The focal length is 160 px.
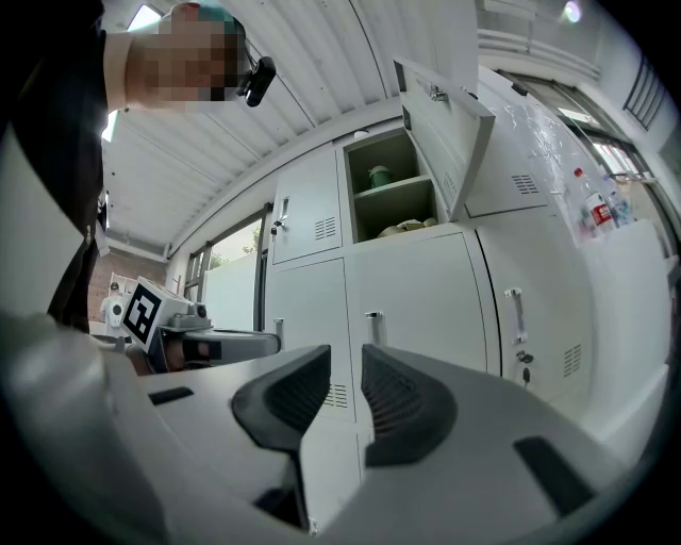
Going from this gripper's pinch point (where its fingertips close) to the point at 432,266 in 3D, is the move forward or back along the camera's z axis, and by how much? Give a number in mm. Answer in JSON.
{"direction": "forward", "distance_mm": 218}

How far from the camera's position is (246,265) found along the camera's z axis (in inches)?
72.78

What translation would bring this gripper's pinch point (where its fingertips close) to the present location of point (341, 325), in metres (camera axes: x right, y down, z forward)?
(-0.002, 0.084, 0.270)

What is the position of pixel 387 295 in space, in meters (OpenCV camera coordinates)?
(0.097, 0.060, 0.350)

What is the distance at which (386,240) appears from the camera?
15.04 inches

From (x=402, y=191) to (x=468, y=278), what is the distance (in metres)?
0.35

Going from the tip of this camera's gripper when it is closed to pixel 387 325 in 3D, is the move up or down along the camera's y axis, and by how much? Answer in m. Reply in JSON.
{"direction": "down", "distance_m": 0.070}

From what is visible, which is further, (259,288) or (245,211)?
(245,211)

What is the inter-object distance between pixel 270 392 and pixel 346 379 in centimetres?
36.5

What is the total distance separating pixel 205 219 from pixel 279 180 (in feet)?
7.98

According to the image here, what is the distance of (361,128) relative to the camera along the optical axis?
1.16 metres

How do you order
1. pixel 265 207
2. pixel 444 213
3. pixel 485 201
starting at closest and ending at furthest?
pixel 485 201 → pixel 444 213 → pixel 265 207

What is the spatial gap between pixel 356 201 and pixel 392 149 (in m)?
0.29

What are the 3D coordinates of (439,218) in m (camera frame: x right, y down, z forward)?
(0.306, -0.160, 0.461)

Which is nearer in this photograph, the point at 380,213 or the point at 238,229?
the point at 380,213

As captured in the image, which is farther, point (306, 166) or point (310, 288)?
point (306, 166)

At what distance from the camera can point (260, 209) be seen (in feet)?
6.42

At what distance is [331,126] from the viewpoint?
46.61 inches

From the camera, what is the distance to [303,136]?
1.30 meters

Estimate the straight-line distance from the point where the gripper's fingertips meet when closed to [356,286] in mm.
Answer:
280

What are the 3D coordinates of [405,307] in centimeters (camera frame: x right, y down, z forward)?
(13.1, 8.3, 32.8)

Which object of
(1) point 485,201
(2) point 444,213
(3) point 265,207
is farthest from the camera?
(3) point 265,207

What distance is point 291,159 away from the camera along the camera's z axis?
1.41 m

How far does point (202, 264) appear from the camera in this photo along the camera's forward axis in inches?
95.68

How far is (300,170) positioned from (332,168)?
0.16 meters

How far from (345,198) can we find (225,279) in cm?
235.8

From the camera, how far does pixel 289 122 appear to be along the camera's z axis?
46.90 inches
